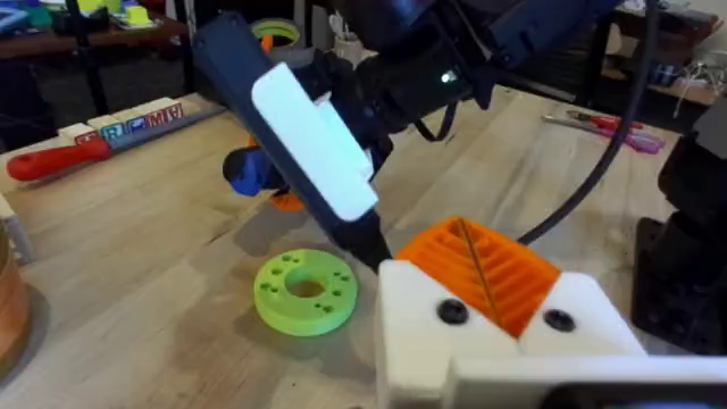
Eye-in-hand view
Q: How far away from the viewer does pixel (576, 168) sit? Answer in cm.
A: Approx. 63.3 cm
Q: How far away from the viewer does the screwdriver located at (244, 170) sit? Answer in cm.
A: Approx. 35.7 cm
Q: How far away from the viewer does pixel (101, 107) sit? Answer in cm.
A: Approx. 75.4 cm
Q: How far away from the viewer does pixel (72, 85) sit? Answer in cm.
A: Approx. 250.0 cm
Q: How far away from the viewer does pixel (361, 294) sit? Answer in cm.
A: Approx. 38.1 cm
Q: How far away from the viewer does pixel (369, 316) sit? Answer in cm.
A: Approx. 36.2 cm
